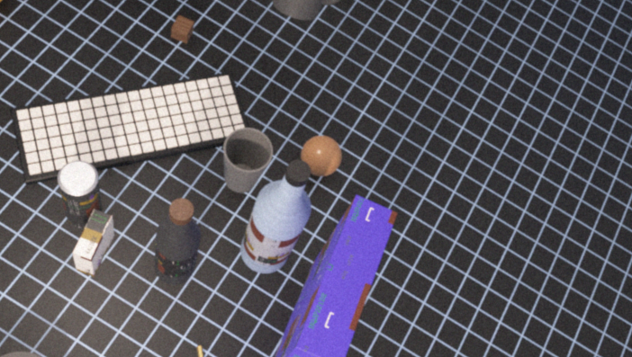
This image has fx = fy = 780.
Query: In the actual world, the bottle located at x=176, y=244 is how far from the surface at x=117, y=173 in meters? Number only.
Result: 0.25
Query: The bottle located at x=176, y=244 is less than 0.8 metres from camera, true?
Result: no
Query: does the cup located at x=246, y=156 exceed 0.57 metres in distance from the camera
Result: yes
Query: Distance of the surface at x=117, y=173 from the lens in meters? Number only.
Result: 1.23
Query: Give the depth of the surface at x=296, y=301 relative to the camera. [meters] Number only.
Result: 1.20
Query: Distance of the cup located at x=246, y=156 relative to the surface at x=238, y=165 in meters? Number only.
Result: 0.03
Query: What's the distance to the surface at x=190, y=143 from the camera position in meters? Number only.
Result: 1.26
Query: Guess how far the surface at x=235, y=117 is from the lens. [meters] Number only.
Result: 1.29
